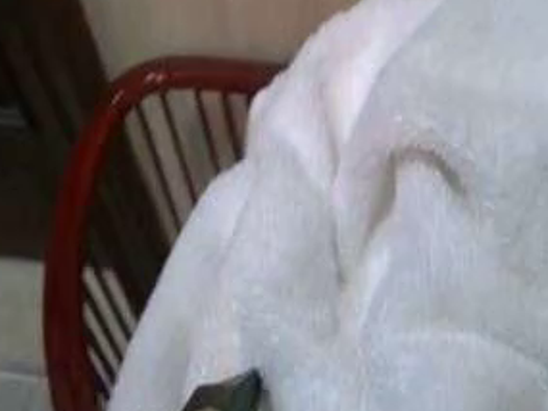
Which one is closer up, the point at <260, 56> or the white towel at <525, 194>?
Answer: the white towel at <525, 194>
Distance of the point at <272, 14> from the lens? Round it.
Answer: 34 cm
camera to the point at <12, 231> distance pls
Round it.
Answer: 74 cm
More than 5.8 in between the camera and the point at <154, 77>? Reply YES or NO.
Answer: YES
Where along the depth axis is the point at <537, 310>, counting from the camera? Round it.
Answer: 18 cm
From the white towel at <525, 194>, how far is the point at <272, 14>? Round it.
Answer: 19 cm
